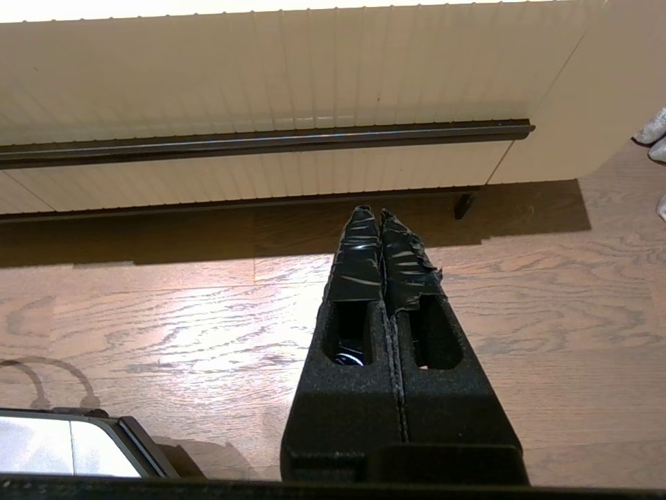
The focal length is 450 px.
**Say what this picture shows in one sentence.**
A closed black gripper is held above a wooden floor in front of a cream piece of furniture with ribbed panels.

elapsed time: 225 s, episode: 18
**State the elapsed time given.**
The elapsed time is 225 s.

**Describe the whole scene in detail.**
A black gripper with worn tape on its tips points toward a cream, ribbed piece of furniture with a long dark horizontal bar across its front. The furniture stands on a wooden floor that shows a bright patch of reflected light. Part of a silvery object with dark edges is at the lower left, and something light grey is partly visible at the right edge.

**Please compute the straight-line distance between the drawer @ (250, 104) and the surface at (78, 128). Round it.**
about 0.18 metres

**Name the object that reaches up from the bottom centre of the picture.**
A black two-fingered gripper

